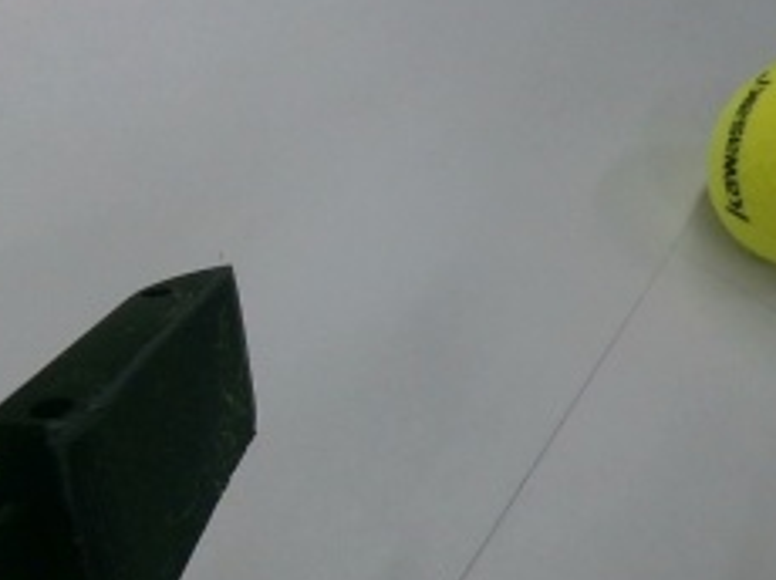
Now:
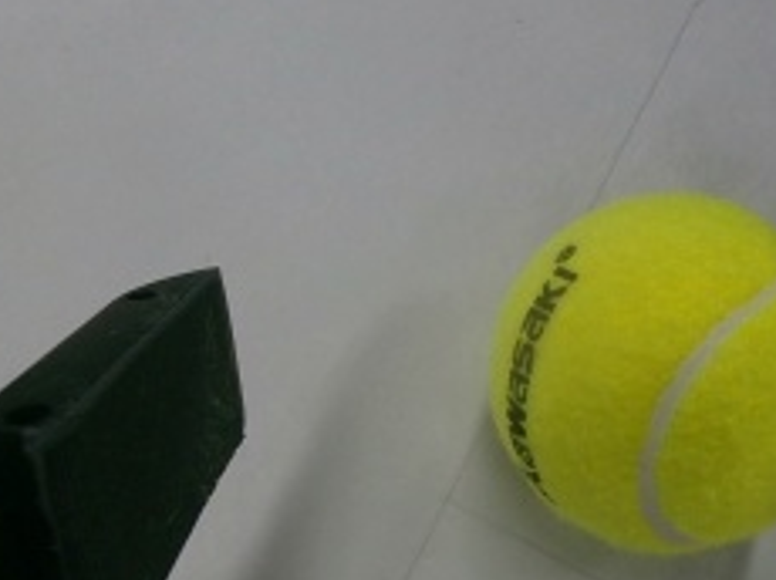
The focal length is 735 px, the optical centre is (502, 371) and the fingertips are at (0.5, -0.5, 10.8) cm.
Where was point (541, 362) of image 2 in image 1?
[748, 126]
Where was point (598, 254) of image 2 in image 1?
out of view
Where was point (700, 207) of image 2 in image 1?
out of view
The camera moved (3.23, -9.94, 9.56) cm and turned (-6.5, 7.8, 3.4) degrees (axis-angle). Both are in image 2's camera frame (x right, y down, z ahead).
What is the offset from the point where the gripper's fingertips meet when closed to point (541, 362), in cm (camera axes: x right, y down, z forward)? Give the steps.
Same point in image 1: (748, 126)
Lens distortion: small
Corrected for the turn = (748, 126) rotated by (6.5, -7.8, -3.4) degrees = (632, 28)
Disparity in y = 28 - 362 = -334 px
Pixels from centre = 28 - 371 = -343 px
Depth = (focal length * move down - pixels from centre * move ahead) / disparity = (735 * (-9.94) - (-343) * 9.56) / (-334) = (-7305.9 - (-3279.08)) / (-334) = -4026.82 / (-334) = 12.1 cm
Right of the camera = (x - centre x) * depth / focal length = (541 - 502) * 12.1 / 735 = 0.6 cm
Down from the camera = (y - centre y) * depth / focal length = (362 - 371) * 12.1 / 735 = -0.1 cm
From the fingertips = (right, down, depth) - fingertips = (0.6, -0.1, 12.1) - (0.5, -0.5, 10.8) = (0.1, 0.4, 1.3) cm
Between the fingers? maybe
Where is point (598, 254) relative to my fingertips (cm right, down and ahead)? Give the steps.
Same point in image 1: out of view, so can't triangulate
Depth: about 12.0 cm
Right of the camera = (x - centre x) * depth / focal length = (598 - 502) * 12.0 / 735 = 1.6 cm
Down from the camera = (y - centre y) * depth / focal length = (254 - 371) * 12.0 / 735 = -1.9 cm
From the fingertips = (right, down, depth) - fingertips = (1.6, -1.9, 12.0) - (0.5, -0.5, 10.8) = (1.1, -1.4, 1.2) cm
Between the fingers? no
